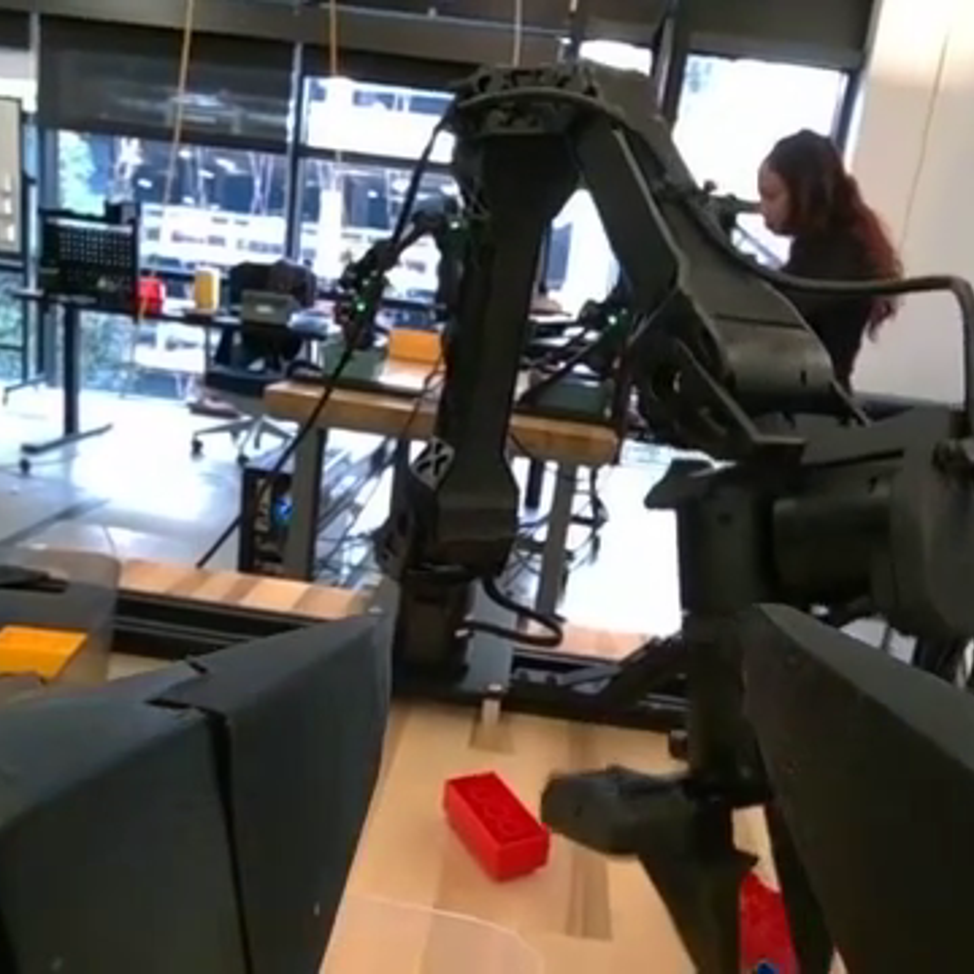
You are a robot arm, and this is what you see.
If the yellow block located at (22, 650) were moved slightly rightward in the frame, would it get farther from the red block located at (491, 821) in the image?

No

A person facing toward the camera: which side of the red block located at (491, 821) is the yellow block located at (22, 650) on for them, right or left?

Right

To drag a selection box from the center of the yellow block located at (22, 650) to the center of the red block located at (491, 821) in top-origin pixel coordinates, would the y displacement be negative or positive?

Positive

